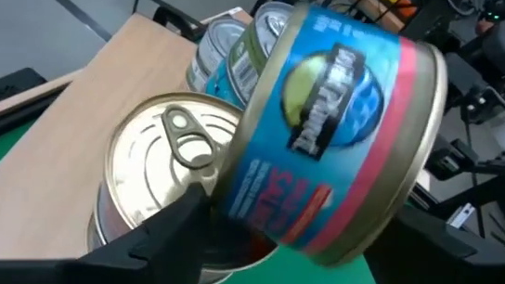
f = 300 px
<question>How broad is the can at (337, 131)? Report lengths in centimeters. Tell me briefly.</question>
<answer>Approximately 4.7 cm.</answer>
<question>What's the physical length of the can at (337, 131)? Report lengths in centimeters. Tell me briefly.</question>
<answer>Somewhere around 7.0 cm.</answer>
